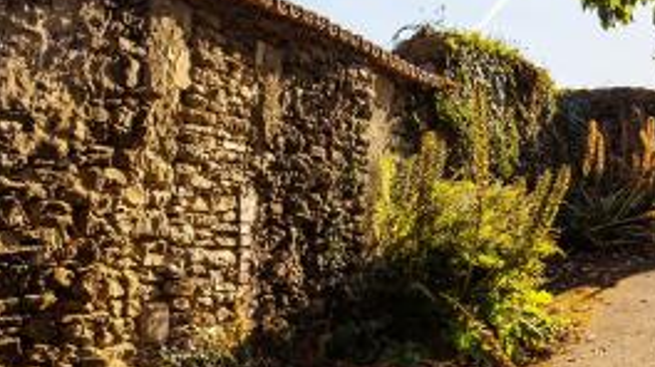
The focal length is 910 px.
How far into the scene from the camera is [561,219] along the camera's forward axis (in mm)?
12555

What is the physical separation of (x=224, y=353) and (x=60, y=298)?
160 cm

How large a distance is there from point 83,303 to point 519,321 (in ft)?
14.6

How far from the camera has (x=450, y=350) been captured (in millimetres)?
7886

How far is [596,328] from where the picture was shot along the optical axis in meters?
9.04

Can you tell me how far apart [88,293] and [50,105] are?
1058 millimetres

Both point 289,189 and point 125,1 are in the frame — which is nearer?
point 125,1

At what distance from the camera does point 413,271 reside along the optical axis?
27.4ft

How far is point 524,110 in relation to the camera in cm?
1269

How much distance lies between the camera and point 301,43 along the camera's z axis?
747cm

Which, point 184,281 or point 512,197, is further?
point 512,197

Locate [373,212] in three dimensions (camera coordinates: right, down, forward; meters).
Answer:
(0.42, 0.25, 8.56)

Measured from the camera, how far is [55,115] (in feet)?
16.1

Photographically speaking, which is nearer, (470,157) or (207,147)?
(207,147)

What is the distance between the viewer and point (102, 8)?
203 inches

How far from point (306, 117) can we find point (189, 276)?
206cm

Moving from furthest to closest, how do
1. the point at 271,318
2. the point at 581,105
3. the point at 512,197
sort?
the point at 581,105 → the point at 512,197 → the point at 271,318

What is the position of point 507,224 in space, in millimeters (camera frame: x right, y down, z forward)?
(1717, 376, 8868)

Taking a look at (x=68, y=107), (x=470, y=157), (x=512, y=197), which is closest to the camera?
(x=68, y=107)

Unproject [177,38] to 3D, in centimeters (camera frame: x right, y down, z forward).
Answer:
(-97, -94, 582)

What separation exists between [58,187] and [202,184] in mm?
1435

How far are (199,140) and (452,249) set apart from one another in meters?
3.11

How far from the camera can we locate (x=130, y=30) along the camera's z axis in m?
5.36
